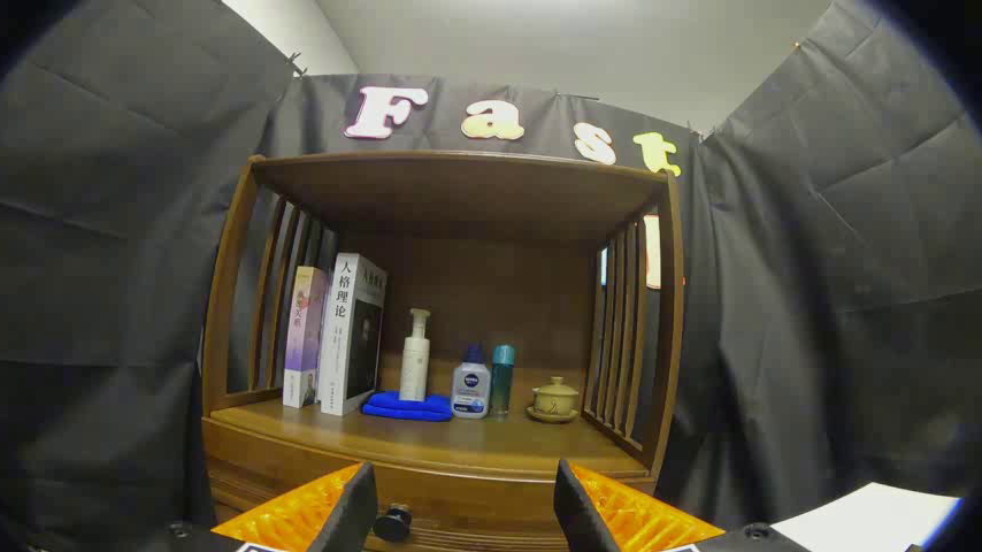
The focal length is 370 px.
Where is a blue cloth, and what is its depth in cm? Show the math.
Position in the image: (383, 405)
Opposite edges: (366, 402), (450, 409)
Apparent span = sqrt((450 - 366)^2 + (409 - 402)^2) = 84 px
True span ≈ 13.2 cm
Distance from the camera = focal length * true span / apparent span = 370 * 13.2 / 84 = 58.1 cm
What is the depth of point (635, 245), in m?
0.510
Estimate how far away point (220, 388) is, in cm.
40.1
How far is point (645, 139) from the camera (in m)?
1.394
